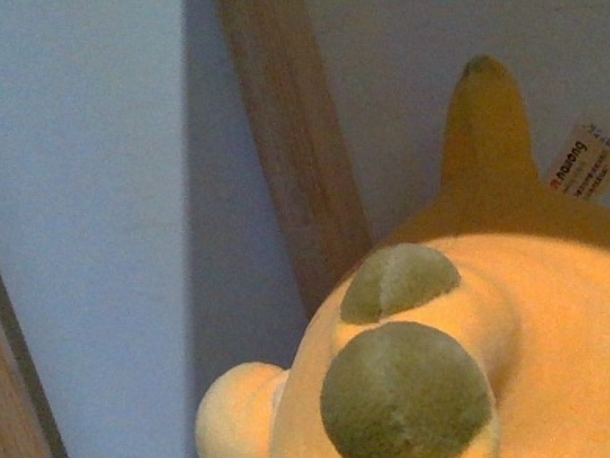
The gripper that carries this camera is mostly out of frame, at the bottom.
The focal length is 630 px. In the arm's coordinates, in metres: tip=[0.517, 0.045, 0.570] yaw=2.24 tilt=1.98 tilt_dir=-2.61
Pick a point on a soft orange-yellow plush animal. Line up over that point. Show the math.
Soft orange-yellow plush animal: pixel (593, 394)
Where the gripper would land: (404, 447)
Gap right in the picture: about 0.036 m
Gap up in the picture: about 0.015 m
Picture right, in the arm's axes = (cos(yaw), sin(yaw)) = (cos(2.24), sin(2.24)) = (-0.620, 0.784)
Picture up, in the arm's axes = (-sin(yaw), cos(yaw)) = (-0.784, -0.620)
Move = gap right * picture right + gap up * picture up = 0.036 * (-0.620, 0.784) + 0.015 * (-0.784, -0.620) = (-0.034, 0.019) m
Target = tip + move = (0.517, 0.045) + (-0.034, 0.019) = (0.483, 0.064) m
Distance to move = sqrt((-0.034)^2 + 0.019^2) = 0.039 m
Lined up before the move (within 0.02 m)? 0.039 >= 0.02, so no
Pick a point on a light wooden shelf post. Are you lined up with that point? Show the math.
Light wooden shelf post: pixel (286, 113)
Where the gripper would land: (404, 447)
Gap right in the picture: about -0.012 m
Gap up in the picture: about 0.194 m
Picture right, in the arm's axes = (cos(yaw), sin(yaw)) = (cos(2.24), sin(2.24)) = (-0.620, 0.784)
Picture up, in the arm's axes = (-sin(yaw), cos(yaw)) = (-0.784, -0.620)
Move = gap right * picture right + gap up * picture up = -0.012 * (-0.620, 0.784) + 0.194 * (-0.784, -0.620) = (-0.145, -0.130) m
Target = tip + move = (0.517, 0.045) + (-0.145, -0.130) = (0.372, -0.085) m
Distance to move = sqrt((-0.145)^2 + (-0.130)^2) = 0.195 m
Lined up (within 0.02 m)? 0.195 >= 0.02, so no
